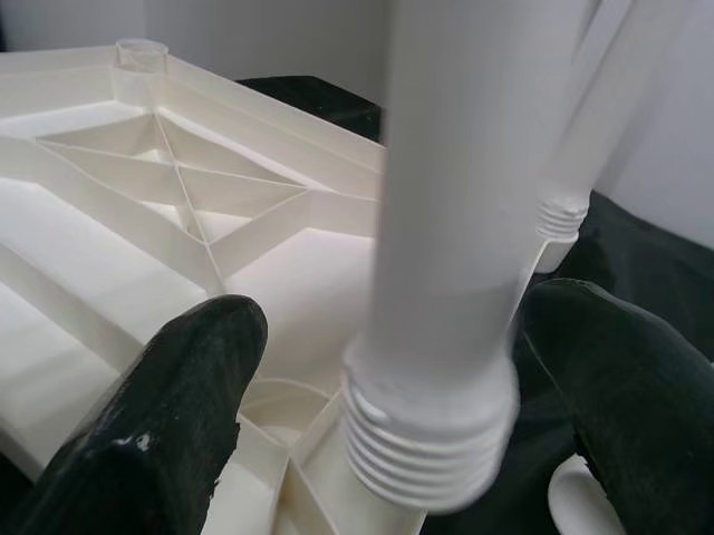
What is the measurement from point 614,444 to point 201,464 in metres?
0.063

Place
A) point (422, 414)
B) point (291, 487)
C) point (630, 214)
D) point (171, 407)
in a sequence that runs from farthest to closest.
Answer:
point (630, 214) > point (291, 487) > point (422, 414) > point (171, 407)

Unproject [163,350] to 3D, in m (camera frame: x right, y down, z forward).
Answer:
(-0.029, 0.013, 0.069)

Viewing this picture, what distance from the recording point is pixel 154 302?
7.87 inches

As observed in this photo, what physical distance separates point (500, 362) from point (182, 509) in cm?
5.9

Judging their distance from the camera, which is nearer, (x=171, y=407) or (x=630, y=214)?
(x=171, y=407)

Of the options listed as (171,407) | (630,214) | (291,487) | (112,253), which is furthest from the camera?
(630,214)

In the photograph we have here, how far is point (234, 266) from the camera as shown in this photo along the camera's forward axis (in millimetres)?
228

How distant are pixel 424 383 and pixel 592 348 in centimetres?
2.9

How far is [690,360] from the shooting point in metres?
0.065

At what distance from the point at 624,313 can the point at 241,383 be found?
0.229ft

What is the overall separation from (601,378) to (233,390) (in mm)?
63

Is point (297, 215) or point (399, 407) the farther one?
point (297, 215)

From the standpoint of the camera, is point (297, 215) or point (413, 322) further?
point (297, 215)

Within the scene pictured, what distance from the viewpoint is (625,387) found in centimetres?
6.9

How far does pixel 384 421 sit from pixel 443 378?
0.014 metres

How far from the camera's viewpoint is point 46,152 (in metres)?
0.255

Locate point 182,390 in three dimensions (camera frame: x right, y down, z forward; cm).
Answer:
(-2.4, 1.8, 6.3)

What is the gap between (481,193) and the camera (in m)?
0.071

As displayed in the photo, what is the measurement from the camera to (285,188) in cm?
27.6

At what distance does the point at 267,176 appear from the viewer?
0.301m

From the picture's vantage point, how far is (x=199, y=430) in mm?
65

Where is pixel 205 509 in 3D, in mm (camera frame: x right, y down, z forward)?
(-24, 39, 71)
